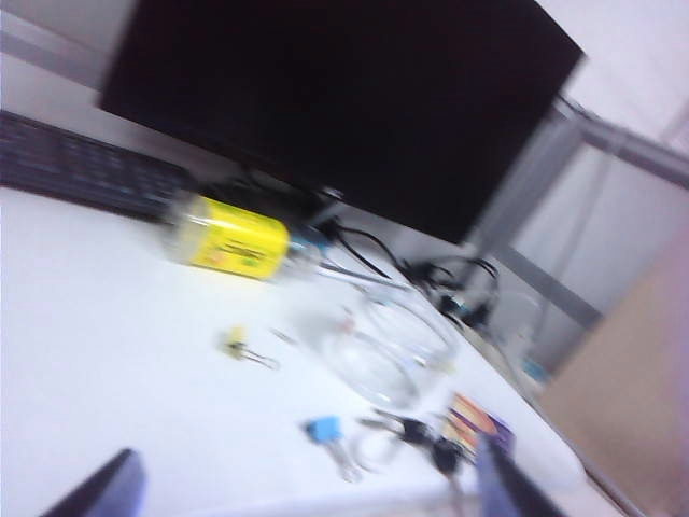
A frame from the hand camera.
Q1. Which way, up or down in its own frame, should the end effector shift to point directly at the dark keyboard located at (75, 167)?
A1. Shift down.

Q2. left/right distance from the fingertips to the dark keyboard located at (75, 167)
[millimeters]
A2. Estimate: 246 millimeters left.

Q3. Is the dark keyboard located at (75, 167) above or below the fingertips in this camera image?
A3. The dark keyboard located at (75, 167) appears above the fingertips in the camera image.

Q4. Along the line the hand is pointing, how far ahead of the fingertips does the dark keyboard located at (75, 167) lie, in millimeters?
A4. Close to 364 millimeters.

